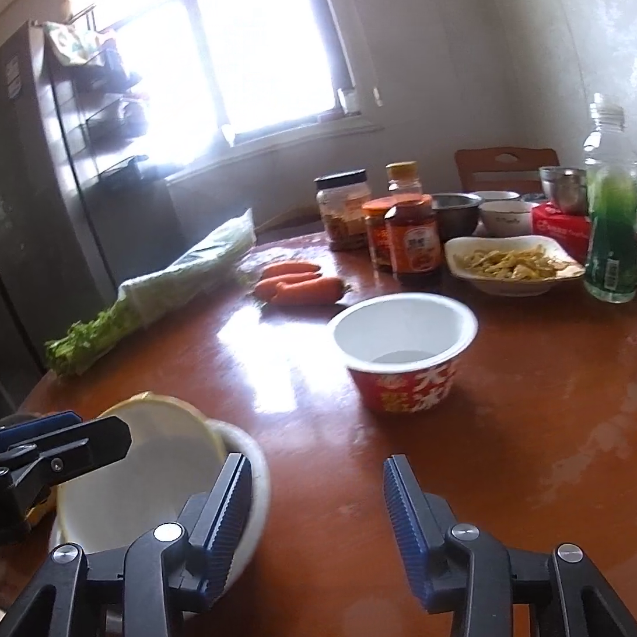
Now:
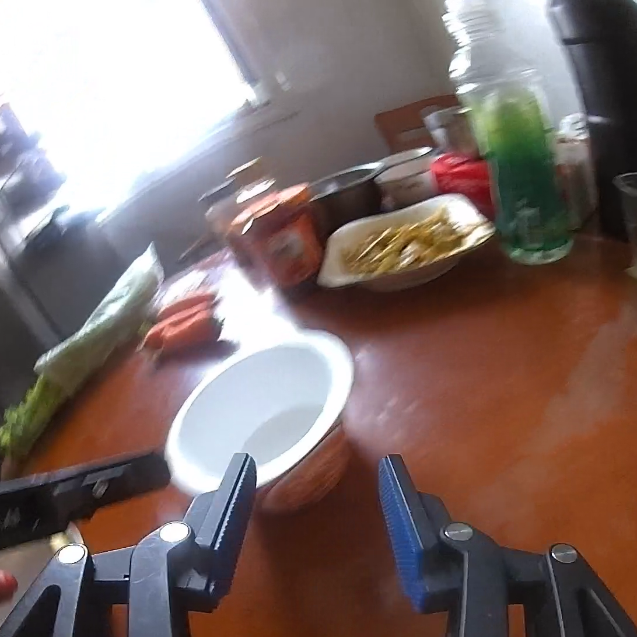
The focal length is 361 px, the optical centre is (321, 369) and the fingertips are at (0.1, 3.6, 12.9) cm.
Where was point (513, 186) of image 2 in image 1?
[608, 240]
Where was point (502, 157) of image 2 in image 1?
[602, 218]
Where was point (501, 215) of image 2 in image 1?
[590, 260]
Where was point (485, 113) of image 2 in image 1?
[596, 182]
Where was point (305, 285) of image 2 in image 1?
[423, 276]
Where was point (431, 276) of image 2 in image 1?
[532, 292]
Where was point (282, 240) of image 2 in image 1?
[420, 233]
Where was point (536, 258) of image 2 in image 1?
[609, 298]
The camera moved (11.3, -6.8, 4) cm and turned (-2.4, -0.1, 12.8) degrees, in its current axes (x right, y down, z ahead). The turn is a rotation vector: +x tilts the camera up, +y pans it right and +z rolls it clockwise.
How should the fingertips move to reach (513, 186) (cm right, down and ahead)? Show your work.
Match in image 1: (608, 240)
Lens distortion: too large to triangulate
Depth: about 22.7 cm
Right of the camera: about 15.1 cm
Down from the camera: about -14.4 cm
From the fingertips = (right, down, depth) - fingertips = (15.1, -14.4, 22.7) - (0.1, 3.6, 12.9) = (15.0, -18.0, 9.8) cm
If I closed now, would that point be between the fingertips? no
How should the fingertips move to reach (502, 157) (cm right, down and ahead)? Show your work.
Match in image 1: (602, 218)
Lens distortion: too large to triangulate
Depth: about 21.6 cm
Right of the camera: about 13.9 cm
Down from the camera: about -16.3 cm
From the fingertips = (right, down, depth) - fingertips = (13.9, -16.3, 21.6) - (0.1, 3.6, 12.9) = (13.8, -19.9, 8.7) cm
If I closed now, would that point be between the fingertips? no
